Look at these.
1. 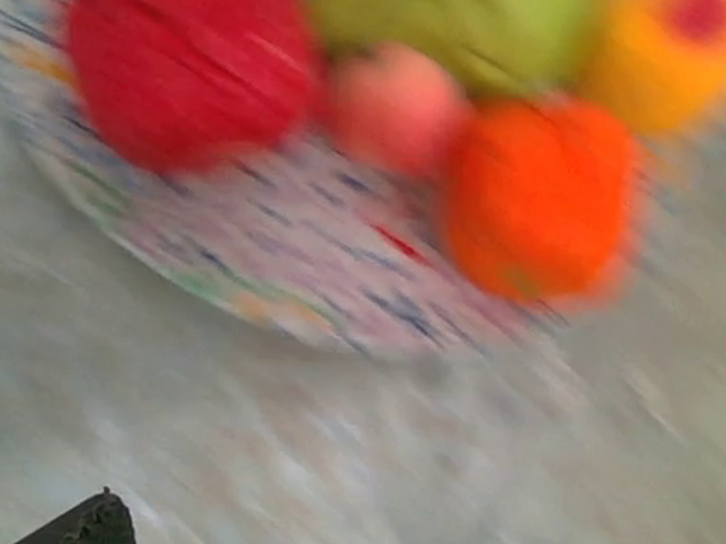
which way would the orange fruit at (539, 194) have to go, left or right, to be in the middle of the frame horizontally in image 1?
left
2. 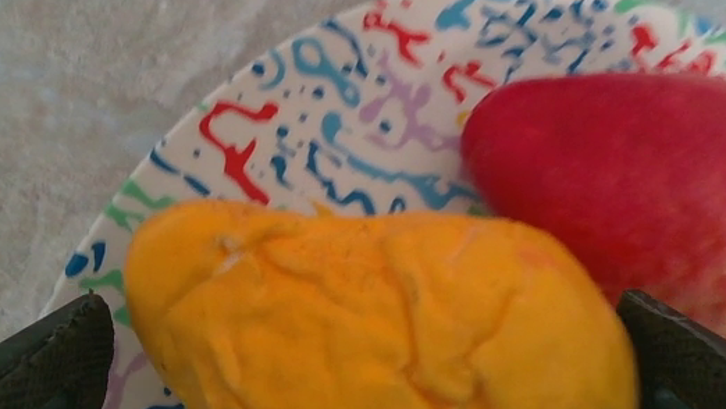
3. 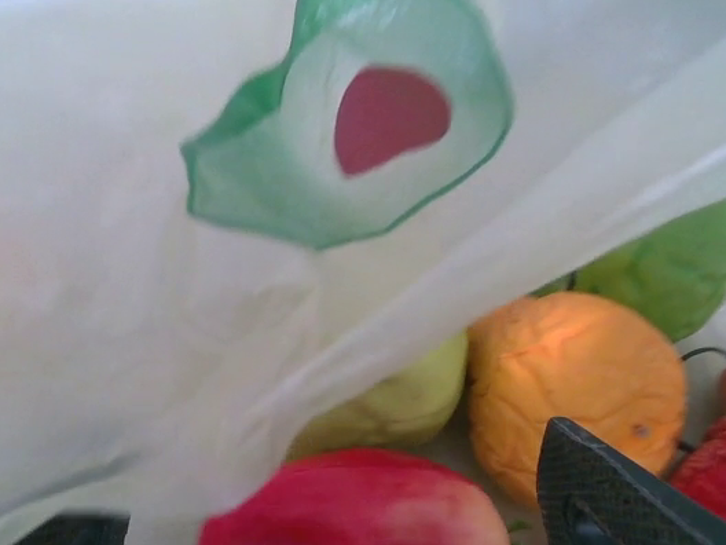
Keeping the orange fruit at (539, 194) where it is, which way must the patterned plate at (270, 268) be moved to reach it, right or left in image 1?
right
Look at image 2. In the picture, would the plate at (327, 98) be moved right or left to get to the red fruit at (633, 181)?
right
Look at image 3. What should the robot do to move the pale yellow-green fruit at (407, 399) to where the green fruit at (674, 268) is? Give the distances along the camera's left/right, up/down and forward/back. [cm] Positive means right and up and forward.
(+8.9, +3.6, +2.2)
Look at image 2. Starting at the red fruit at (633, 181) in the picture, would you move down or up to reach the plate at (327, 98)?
up
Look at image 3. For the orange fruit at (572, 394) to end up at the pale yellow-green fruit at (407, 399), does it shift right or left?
left
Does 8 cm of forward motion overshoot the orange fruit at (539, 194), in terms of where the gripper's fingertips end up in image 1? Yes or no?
no
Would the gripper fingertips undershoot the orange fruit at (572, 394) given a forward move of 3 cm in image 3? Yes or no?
yes
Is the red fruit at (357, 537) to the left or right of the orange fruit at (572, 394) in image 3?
left
